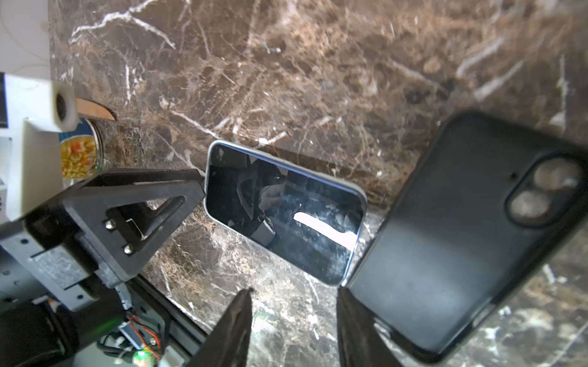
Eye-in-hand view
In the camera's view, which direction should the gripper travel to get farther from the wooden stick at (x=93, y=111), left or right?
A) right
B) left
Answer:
A
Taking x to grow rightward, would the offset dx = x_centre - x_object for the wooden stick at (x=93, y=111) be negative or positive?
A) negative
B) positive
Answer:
B
